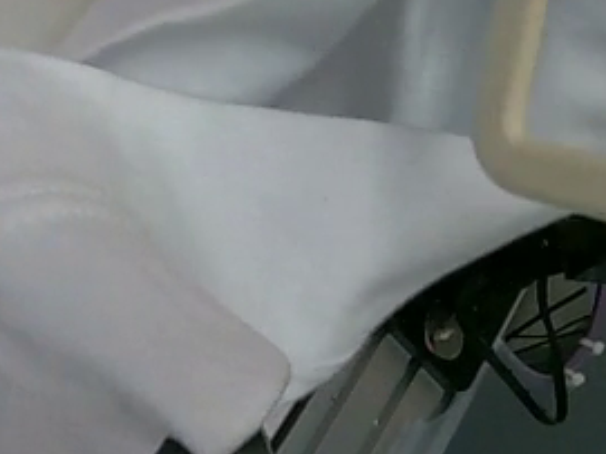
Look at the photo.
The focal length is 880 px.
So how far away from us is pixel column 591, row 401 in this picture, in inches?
22.9 in from the camera.
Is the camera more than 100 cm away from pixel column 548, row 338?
no
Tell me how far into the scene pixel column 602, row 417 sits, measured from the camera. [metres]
That's 0.584 m.
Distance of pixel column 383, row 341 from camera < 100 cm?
yes
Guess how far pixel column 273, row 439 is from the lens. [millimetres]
Maybe 440 mm.
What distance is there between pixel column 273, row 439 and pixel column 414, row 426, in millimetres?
They're about 95 mm apart.
